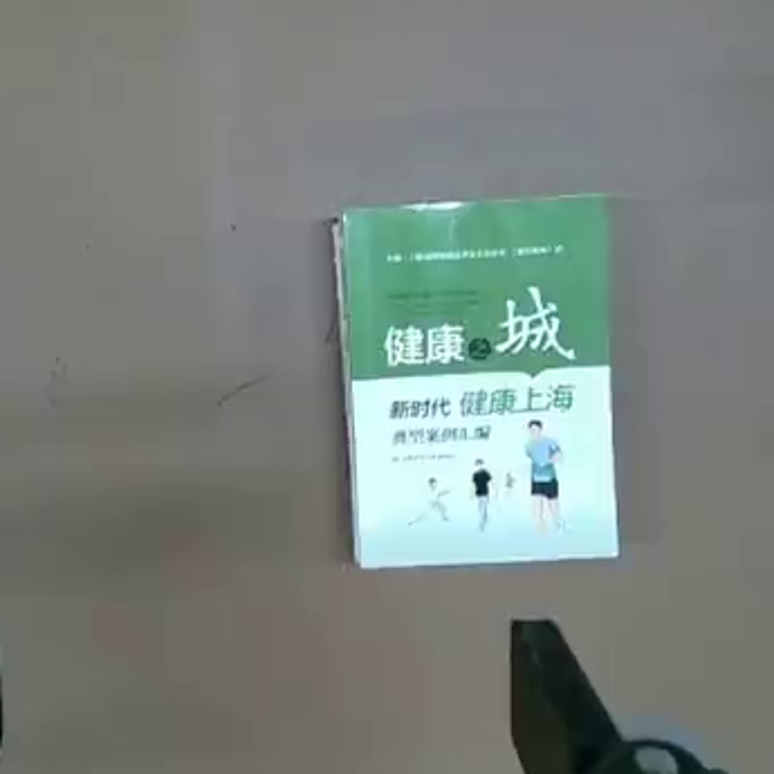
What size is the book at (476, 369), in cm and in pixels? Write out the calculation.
True size ≈ 23.6 cm
Endpoints: (470, 203), (484, 562)
Size in pixels = √((484 - 470)² + (562 - 203)²) = 359 px
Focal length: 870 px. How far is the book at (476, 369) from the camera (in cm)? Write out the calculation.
Distance from the camera = focal length · true size / size in pixels = 870 · 23.6 / 359 = 57.2 cm
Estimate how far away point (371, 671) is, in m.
0.62
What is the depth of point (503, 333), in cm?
56.9
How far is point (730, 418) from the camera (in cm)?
61.8
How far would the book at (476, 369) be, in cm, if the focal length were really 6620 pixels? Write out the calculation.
Distance from the camera = focal length · true size / size in pixels = 6620 · 23.6 / 359 = 435.2 cm
